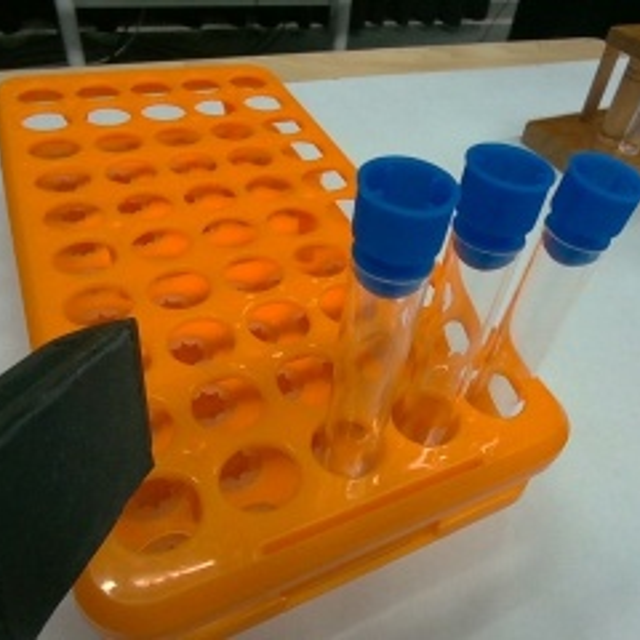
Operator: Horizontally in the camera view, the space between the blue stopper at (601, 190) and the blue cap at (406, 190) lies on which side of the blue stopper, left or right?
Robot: Left
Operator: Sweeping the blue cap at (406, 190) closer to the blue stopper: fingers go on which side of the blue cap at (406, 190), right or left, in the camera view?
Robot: Left
